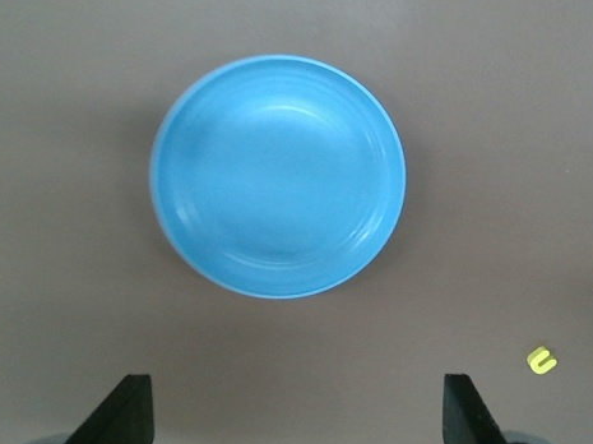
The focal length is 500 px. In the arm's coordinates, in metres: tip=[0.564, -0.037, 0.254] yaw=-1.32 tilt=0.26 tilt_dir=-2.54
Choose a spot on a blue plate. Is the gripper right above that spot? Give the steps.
Blue plate: at (279, 166)
Where the gripper would land: (288, 174)
Gap right in the image ≈ -0.007 m
Gap up in the image ≈ 0.007 m
Image right, in the arm's axes = (cos(yaw), sin(yaw)) = (cos(-1.32), sin(-1.32)) = (0.248, -0.969)
Image up, in the arm's axes = (-sin(yaw), cos(yaw)) = (0.969, 0.248)
Move = gap right × image right + gap up × image up = -0.007 × (0.248, -0.969) + 0.007 × (0.969, 0.248) = (0.005, 0.009) m
Target = tip + move = (0.564, -0.037) + (0.005, 0.009) = (0.569, -0.028) m
Distance to move = √(0.005² + 0.009²) = 0.010 m
Lined up (within 0.02 m)? 0.010 < 0.02, so yes
